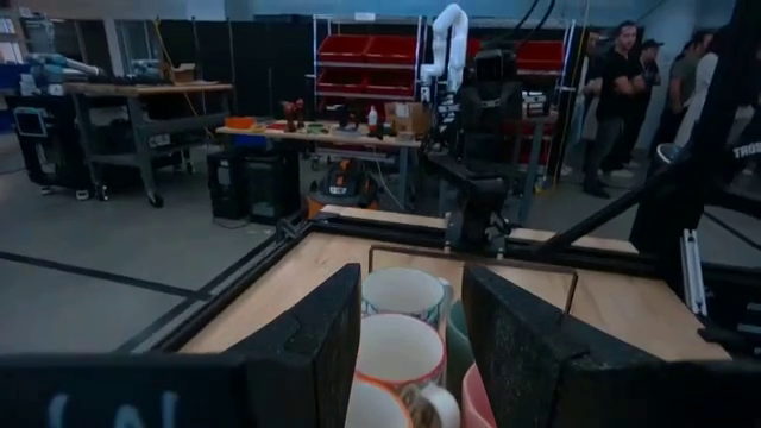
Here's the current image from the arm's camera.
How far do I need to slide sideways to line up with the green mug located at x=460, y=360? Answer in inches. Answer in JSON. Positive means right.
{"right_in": 2.2}
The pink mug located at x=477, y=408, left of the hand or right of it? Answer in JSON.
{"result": "right"}
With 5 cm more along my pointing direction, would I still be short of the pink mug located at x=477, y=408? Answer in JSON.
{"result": true}
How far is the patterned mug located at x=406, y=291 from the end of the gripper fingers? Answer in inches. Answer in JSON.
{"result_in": 11.1}
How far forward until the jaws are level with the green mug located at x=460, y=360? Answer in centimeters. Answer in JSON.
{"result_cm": 17.4}
